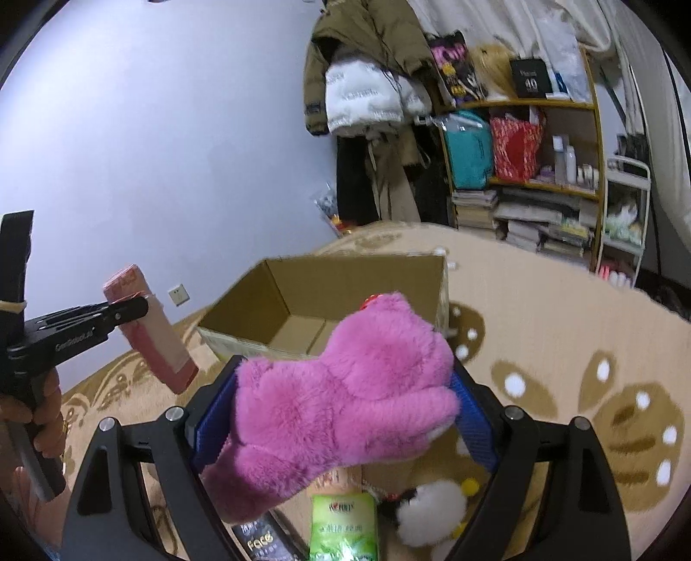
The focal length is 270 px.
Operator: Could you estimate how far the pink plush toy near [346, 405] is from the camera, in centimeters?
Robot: around 8.3 cm
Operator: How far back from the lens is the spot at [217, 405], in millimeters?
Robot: around 76 mm
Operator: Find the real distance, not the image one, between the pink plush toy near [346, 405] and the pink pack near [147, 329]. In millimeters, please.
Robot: around 220 mm
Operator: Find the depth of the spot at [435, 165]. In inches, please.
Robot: around 45.0 in
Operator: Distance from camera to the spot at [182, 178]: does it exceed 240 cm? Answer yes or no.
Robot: no
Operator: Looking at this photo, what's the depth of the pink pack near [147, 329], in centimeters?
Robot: around 20.1 cm
